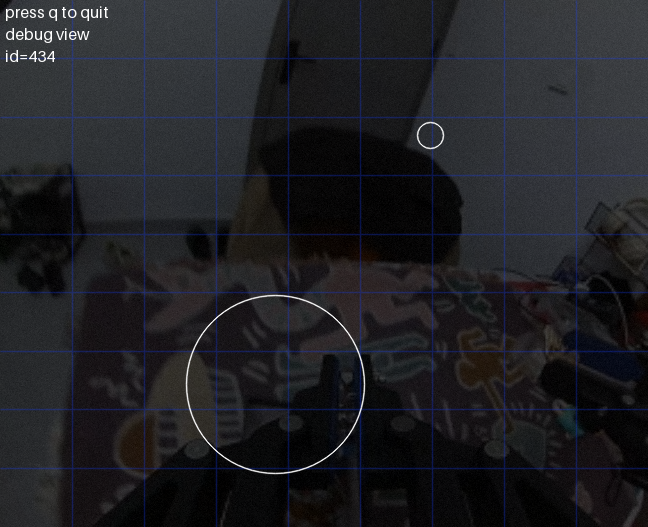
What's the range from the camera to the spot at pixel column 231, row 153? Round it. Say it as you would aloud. One hundred forty-nine centimetres.
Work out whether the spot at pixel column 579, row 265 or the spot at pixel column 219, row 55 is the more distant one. The spot at pixel column 219, row 55.
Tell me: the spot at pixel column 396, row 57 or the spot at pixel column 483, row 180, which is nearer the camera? The spot at pixel column 483, row 180.
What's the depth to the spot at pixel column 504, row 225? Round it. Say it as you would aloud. One hundred five centimetres.
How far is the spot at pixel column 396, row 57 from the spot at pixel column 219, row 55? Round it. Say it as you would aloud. Eighty-nine centimetres.
